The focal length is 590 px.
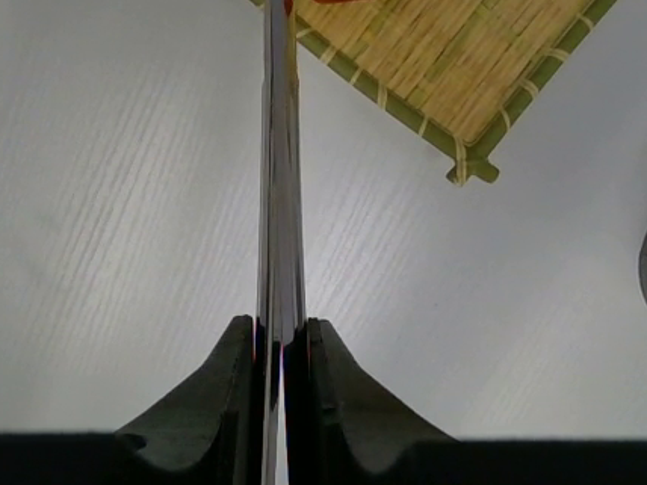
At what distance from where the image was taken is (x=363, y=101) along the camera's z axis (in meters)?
0.285

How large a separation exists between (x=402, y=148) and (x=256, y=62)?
0.082 metres

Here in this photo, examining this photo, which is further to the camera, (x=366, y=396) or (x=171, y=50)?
(x=171, y=50)

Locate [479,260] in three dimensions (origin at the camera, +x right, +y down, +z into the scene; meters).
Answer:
(0.082, 0.010, 0.314)

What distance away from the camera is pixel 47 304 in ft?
0.985

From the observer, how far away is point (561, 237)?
1.032ft

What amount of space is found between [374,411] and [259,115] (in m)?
0.215

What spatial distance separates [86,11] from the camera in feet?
0.861

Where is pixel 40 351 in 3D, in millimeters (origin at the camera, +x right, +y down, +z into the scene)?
(-153, 59, 307)

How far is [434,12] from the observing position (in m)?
0.273

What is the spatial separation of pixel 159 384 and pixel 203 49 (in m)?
0.178

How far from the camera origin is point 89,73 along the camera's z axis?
270 mm

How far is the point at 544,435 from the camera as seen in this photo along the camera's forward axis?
1.148 feet

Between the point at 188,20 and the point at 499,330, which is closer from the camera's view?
the point at 188,20

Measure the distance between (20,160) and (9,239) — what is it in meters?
0.041

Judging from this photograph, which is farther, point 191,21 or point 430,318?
point 430,318

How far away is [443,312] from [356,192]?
0.271 feet

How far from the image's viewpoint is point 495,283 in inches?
12.54

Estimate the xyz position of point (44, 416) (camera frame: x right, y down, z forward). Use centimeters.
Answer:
(-15.6, 9.8, 31.9)

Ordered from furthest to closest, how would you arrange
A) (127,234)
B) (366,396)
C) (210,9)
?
1. (127,234)
2. (210,9)
3. (366,396)

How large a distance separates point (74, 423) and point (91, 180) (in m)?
0.140

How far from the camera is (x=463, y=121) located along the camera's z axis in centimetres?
27.7

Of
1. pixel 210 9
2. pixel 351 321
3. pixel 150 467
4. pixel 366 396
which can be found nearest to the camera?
pixel 150 467
